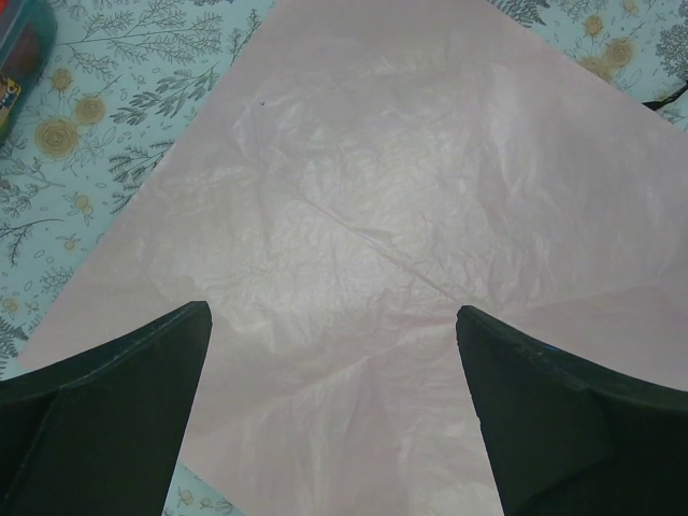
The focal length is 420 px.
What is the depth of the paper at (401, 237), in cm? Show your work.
Actual size ≈ 53.0 cm
Edge pixels: (223, 493), (540, 40)
Apparent size = √((540 − 223)² + (493 − 40)²) = 553 px
Distance = focal length × actual size ÷ apparent size = 420 × 53.0 ÷ 553 = 40.3 cm
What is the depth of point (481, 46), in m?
0.422
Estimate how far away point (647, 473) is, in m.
0.060
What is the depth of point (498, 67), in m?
0.423
